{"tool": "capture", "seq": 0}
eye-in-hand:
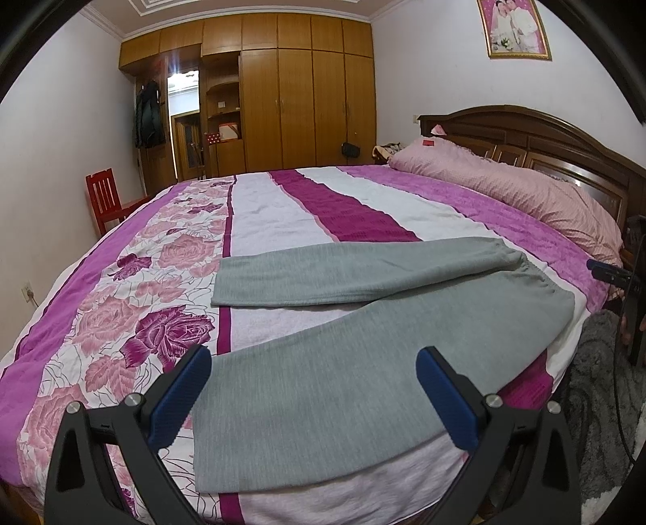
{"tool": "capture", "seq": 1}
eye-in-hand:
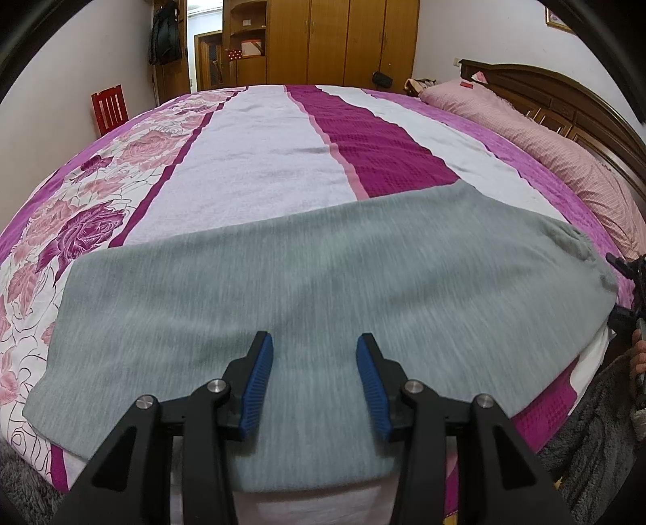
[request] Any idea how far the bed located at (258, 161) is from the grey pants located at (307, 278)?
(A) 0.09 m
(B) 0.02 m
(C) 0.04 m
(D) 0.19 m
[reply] D
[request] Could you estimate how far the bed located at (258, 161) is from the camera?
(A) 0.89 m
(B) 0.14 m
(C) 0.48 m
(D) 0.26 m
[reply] D
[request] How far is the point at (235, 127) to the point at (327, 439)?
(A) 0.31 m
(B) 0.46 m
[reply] B
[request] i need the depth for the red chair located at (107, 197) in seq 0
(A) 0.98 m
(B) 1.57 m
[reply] B
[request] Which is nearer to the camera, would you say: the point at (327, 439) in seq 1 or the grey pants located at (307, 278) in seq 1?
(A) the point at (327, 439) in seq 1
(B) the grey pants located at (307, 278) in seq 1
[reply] A
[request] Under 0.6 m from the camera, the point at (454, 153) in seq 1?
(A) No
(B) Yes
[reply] B
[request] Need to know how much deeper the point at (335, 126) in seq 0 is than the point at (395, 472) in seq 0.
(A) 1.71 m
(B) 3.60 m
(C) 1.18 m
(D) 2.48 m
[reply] D
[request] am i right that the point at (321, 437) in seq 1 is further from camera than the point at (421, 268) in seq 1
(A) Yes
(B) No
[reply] B
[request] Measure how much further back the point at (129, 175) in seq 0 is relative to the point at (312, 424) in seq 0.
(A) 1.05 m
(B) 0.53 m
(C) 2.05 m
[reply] C
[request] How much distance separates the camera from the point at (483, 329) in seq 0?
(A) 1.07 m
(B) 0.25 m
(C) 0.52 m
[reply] B
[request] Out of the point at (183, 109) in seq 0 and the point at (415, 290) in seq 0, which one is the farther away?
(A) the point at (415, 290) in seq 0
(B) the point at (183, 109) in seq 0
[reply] B
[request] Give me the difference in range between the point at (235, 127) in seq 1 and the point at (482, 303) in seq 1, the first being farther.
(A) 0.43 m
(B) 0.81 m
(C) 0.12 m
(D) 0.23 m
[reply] D
